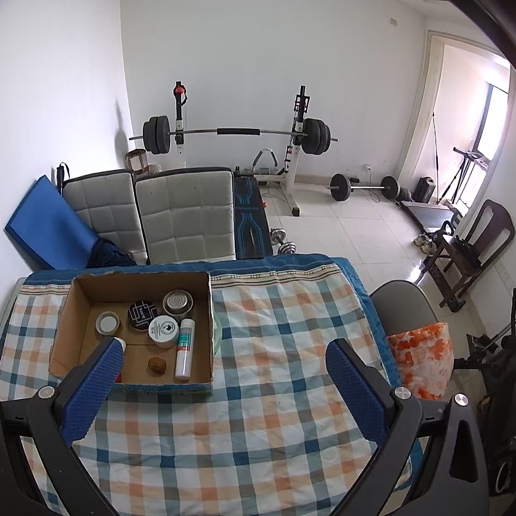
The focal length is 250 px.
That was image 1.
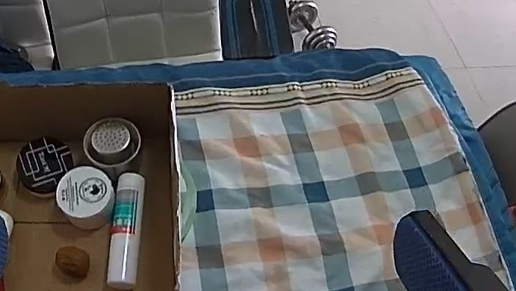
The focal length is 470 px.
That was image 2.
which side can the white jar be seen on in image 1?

left

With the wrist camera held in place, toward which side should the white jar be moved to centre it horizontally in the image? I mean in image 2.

right

